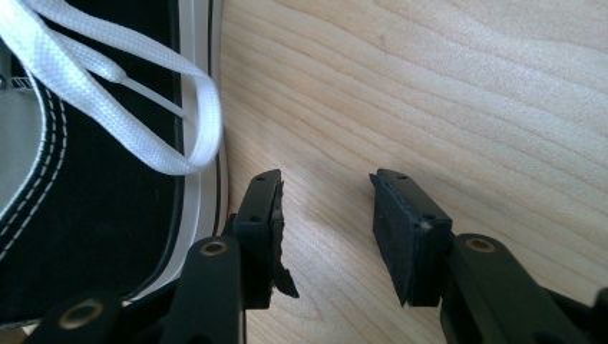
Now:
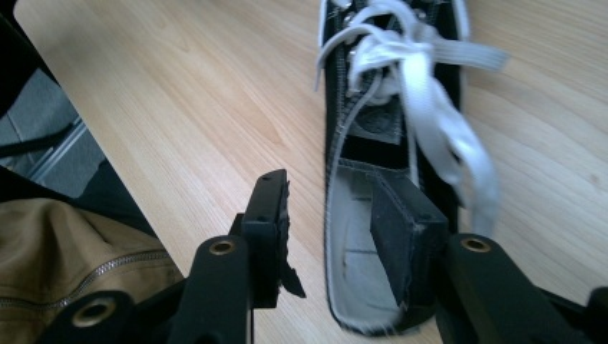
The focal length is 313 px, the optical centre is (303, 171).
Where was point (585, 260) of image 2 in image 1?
[373, 153]
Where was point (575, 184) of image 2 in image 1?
[360, 52]
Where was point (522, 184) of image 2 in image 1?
[301, 67]
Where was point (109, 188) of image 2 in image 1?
out of view
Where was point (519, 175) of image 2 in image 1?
[297, 56]
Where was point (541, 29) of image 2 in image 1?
out of view
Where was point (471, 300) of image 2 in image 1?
on the gripper
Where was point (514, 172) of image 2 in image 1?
[291, 54]
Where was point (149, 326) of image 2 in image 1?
on the gripper
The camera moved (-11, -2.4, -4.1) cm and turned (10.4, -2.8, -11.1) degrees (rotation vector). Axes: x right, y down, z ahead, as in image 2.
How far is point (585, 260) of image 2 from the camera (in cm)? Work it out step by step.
Match in image 1: (373, 153)
Lens distortion: small
Without the rotation = (373, 153) rotated by (-10.4, 2.8, 11.1) degrees = (387, 226)
Disparity in x = 387 - 585 = -198 px
Pixels from centre = 387 - 303 = 84 px
Depth = (focal length × move right - pixels from centre × move ahead) / disparity = (313 × (-11) - 84 × (-4.1)) / (-198) = (-3443 - (-344.4)) / (-198) = -3098.6 / (-198) = 15.6 cm
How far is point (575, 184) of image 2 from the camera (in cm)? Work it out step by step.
Match in image 1: (360, 52)
Lens distortion: small
Without the rotation = (360, 52) rotated by (-10.4, 2.8, 11.1) degrees = (389, 126)
Disparity in x = 389 - 575 = -186 px
Pixels from centre = 389 - 303 = 86 px
Depth = (focal length × move right - pixels from centre × move ahead) / disparity = (313 × (-11) - 86 × (-4.1)) / (-186) = (-3443 - (-352.6)) / (-186) = -3090.4 / (-186) = 16.6 cm
